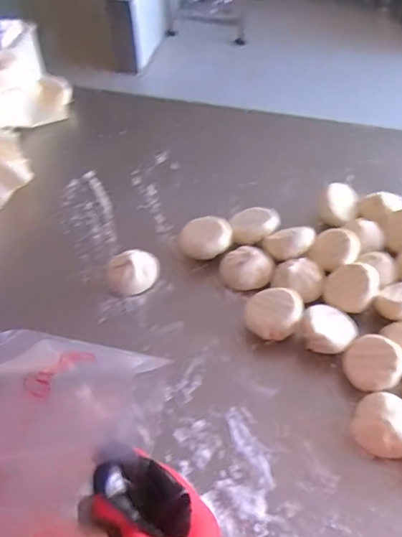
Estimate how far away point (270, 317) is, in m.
0.675
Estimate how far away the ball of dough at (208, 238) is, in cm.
78.8
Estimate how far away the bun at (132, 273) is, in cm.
74.3
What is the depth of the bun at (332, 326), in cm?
69.0
